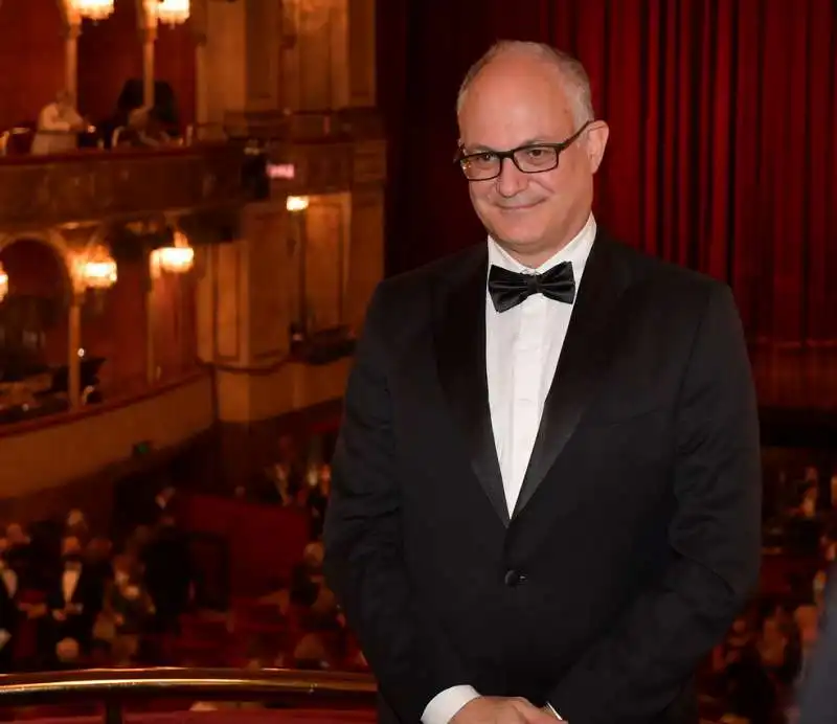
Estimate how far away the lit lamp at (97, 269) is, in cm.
1053.9
